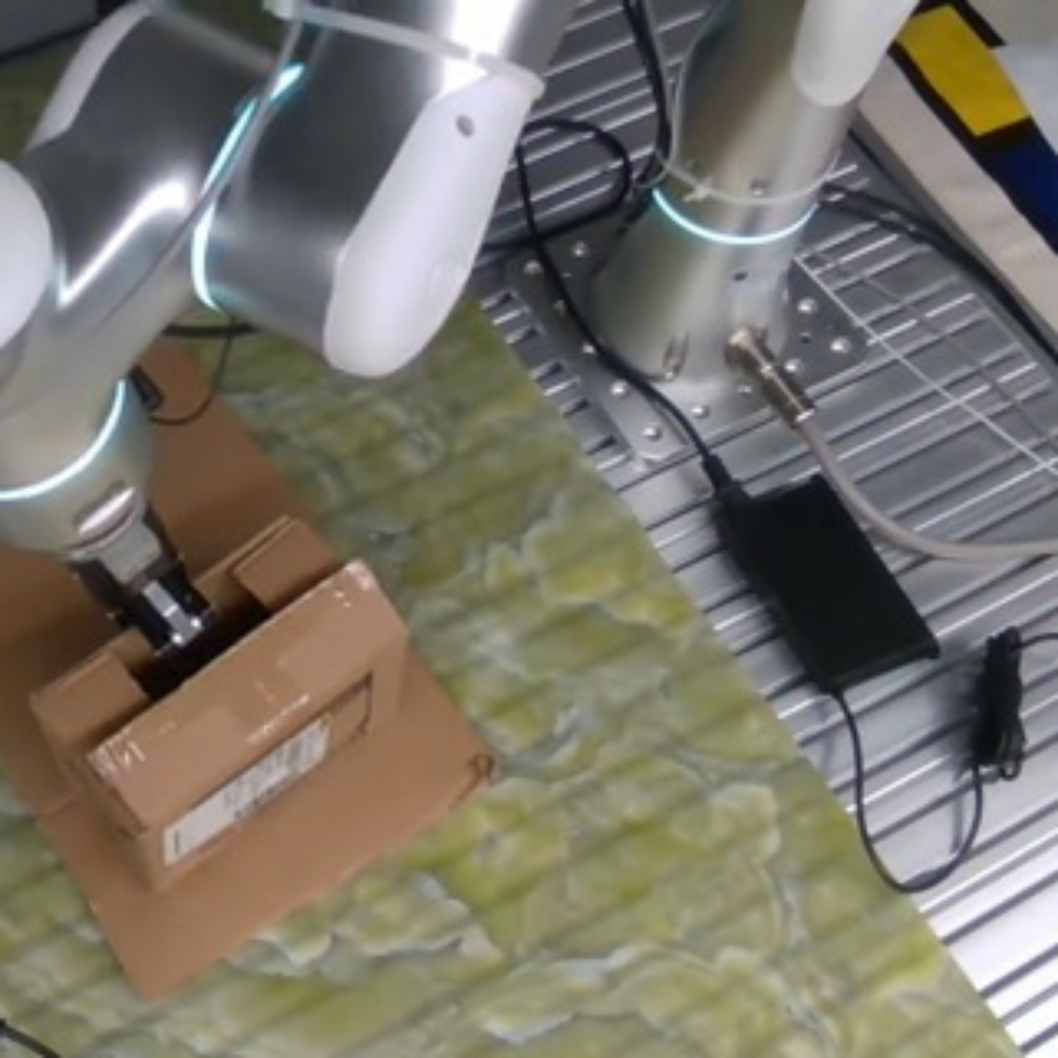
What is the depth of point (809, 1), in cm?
88.1
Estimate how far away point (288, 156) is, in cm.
55.0
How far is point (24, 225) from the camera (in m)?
0.510
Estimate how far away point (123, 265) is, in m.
0.556
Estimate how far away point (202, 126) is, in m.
0.554
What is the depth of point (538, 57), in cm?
56.1
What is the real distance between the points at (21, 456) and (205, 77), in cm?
16.1
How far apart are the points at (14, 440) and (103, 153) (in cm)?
11.4
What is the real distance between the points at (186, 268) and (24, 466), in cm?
10.3
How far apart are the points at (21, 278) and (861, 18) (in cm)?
60.2
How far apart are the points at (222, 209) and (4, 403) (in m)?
0.108
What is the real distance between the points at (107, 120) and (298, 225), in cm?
7.9
